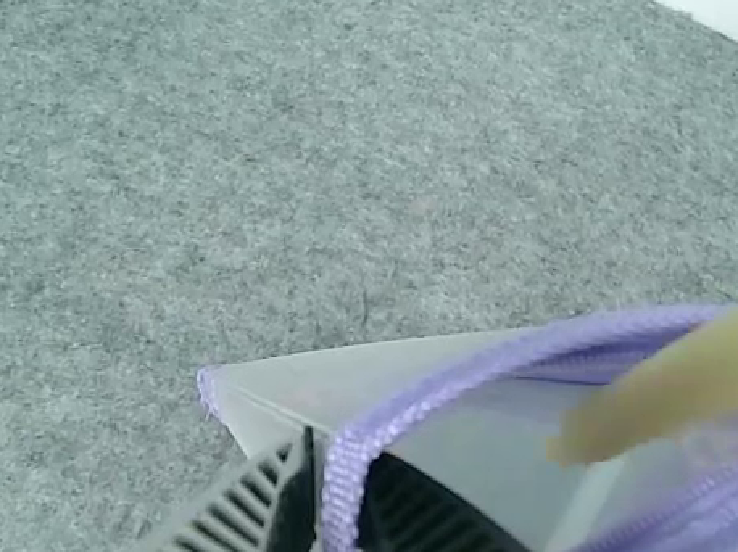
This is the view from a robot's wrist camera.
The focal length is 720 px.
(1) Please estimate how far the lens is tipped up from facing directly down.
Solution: 27 deg
